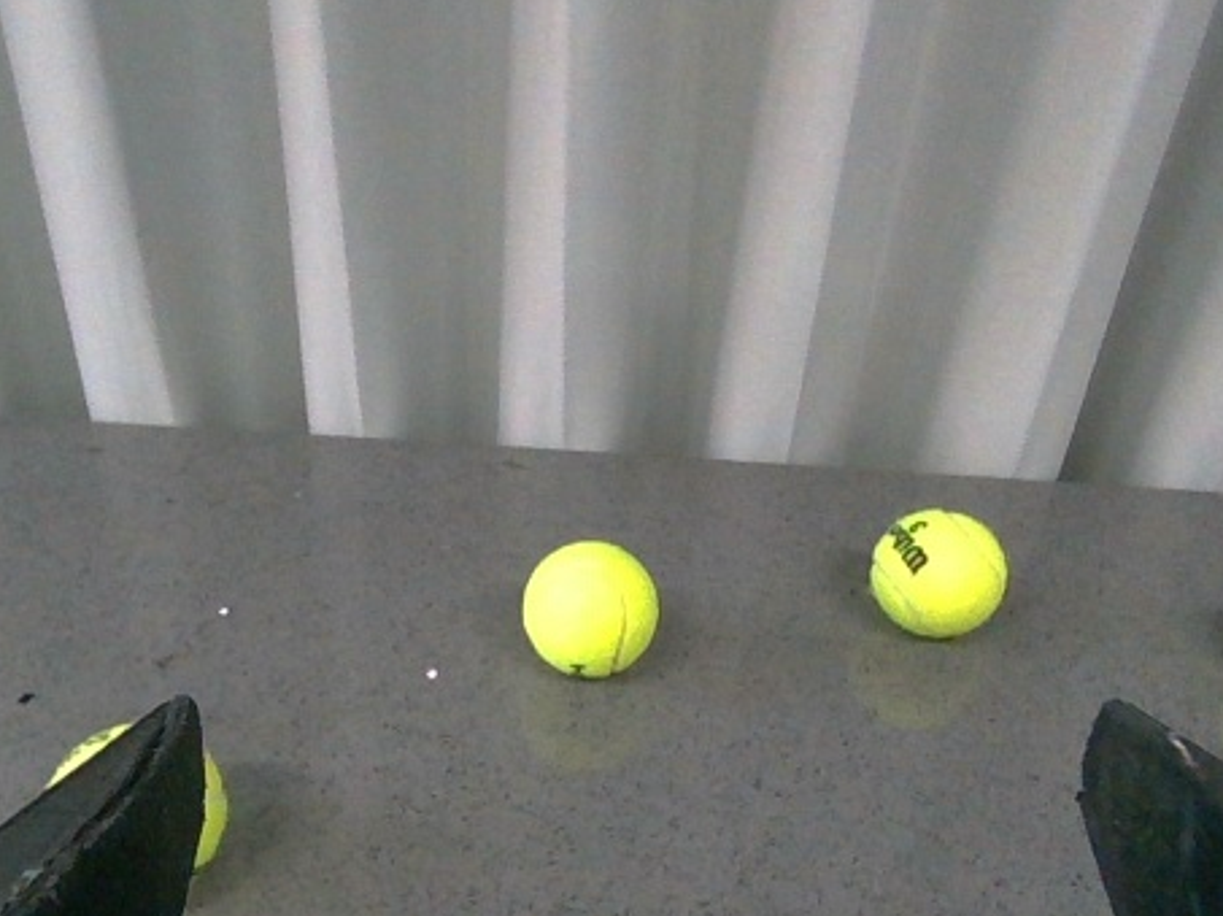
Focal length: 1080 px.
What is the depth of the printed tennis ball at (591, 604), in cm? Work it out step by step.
Actual size ≈ 6.6 cm
Edge pixels: (591, 541), (591, 676)
Size in pixels = 676 - 541 = 135 px
Distance = focal length × actual size / size in pixels = 1080 × 6.6 / 135 = 52.8 cm
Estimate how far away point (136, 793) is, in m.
0.084
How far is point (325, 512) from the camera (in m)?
0.671
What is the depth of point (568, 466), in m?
0.737
